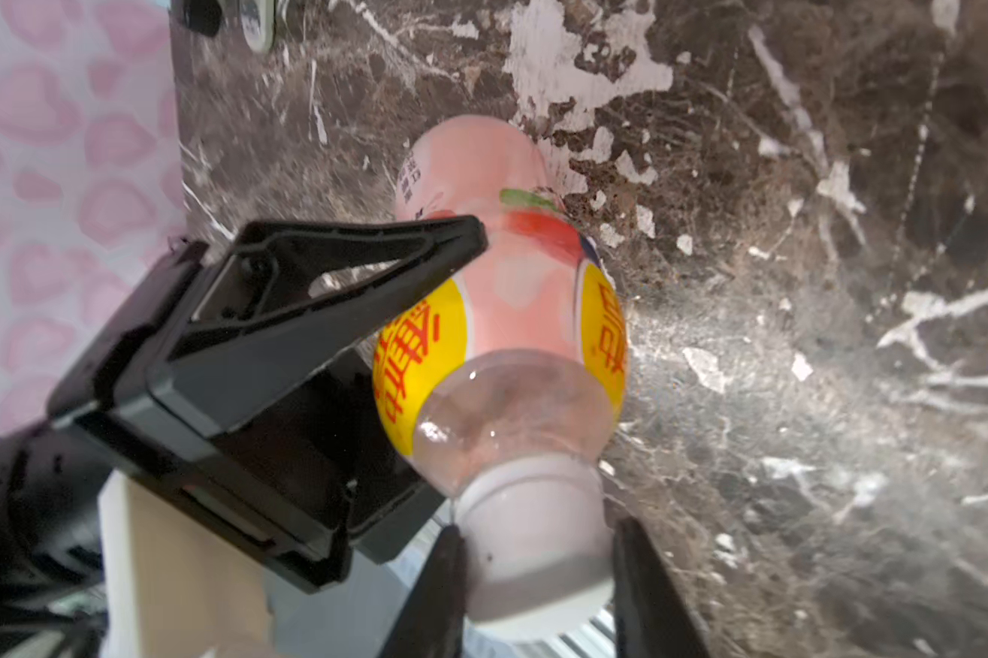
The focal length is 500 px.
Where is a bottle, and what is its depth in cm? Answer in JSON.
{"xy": [498, 377], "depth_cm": 11.1}
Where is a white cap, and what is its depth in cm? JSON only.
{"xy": [528, 511], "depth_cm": 9.3}
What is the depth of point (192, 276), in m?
0.14
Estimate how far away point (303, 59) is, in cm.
37.8
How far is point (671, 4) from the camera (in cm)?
20.7
